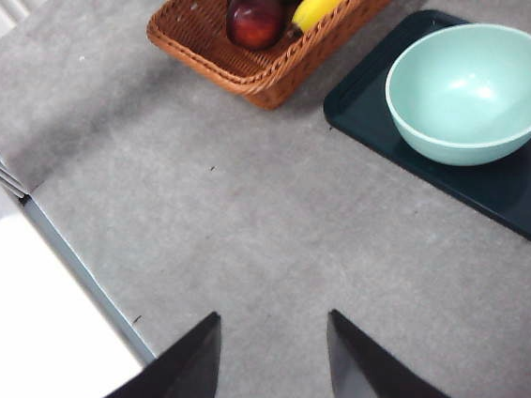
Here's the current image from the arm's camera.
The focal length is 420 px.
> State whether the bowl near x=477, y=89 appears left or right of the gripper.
right
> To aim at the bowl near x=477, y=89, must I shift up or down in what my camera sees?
up
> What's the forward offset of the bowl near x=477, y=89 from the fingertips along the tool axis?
282 millimeters
